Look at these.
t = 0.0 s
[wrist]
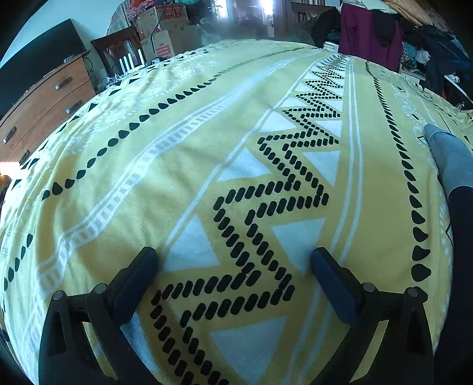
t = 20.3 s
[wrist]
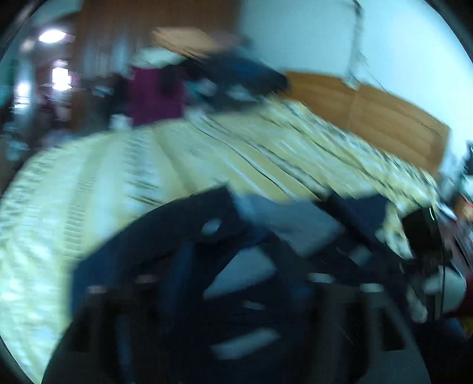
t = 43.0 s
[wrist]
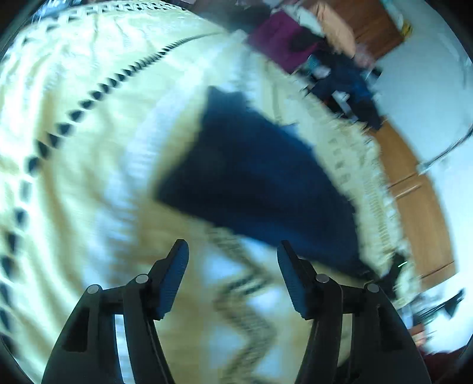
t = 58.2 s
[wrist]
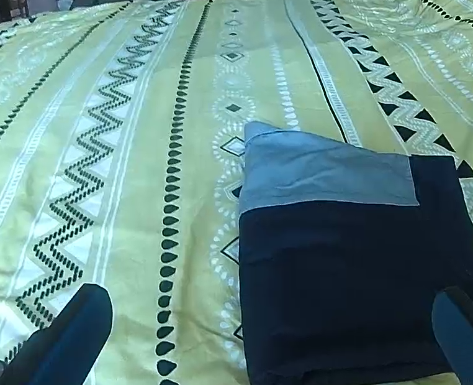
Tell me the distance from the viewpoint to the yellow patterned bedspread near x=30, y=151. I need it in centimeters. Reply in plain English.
The camera is 55.9cm from the yellow patterned bedspread near x=30, y=151.
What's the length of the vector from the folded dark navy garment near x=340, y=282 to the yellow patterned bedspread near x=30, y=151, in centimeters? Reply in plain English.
It comes to 50.9cm.
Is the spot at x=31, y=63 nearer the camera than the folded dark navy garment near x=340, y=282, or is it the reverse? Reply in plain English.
The folded dark navy garment near x=340, y=282 sits closer.
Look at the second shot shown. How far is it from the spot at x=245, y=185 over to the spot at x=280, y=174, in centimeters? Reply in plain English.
I get 13.7cm.
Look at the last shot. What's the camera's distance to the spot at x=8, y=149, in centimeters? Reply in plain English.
Roughly 55.9cm.
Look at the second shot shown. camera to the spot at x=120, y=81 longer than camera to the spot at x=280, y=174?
yes
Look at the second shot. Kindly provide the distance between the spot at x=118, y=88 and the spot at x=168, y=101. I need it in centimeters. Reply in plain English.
I'd say 43.0cm.
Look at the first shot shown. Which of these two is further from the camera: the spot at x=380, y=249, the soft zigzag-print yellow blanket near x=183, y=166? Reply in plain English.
The soft zigzag-print yellow blanket near x=183, y=166 sits farther back.
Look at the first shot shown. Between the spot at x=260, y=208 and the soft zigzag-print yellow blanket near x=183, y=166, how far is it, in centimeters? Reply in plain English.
I'd say 6.8cm.
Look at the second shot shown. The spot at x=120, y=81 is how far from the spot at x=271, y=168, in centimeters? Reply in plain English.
Around 130.4cm, point to point.
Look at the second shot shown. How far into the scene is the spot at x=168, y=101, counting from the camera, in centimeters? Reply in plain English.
116.5cm from the camera.
